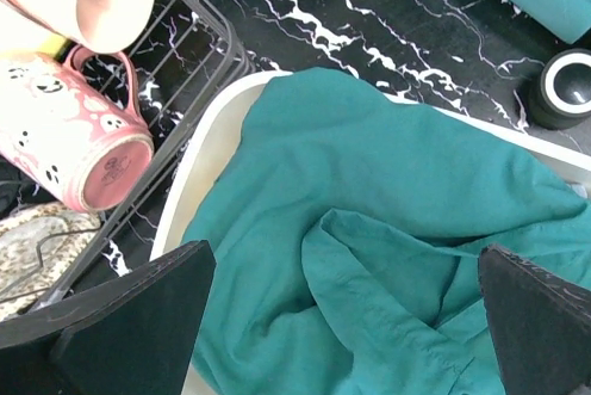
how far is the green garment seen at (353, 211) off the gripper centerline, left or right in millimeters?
right by 4 millimeters
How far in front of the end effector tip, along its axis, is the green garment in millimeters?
about 97 millimeters
